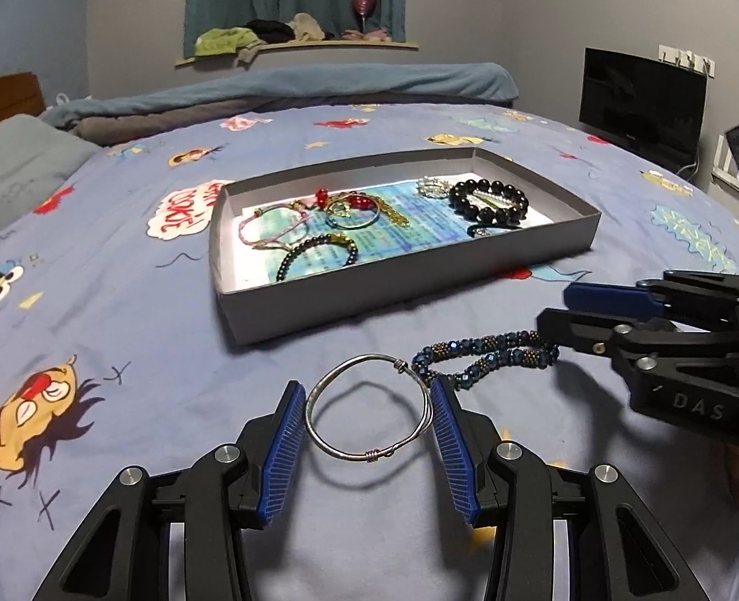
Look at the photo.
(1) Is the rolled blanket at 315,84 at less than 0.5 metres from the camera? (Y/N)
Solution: N
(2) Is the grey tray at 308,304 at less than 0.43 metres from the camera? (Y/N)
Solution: Y
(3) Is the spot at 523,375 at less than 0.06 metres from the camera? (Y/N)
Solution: N
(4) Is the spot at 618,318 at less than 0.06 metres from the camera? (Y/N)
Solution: N
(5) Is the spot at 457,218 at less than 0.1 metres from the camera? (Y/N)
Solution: N
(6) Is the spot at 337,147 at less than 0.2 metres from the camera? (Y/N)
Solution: N
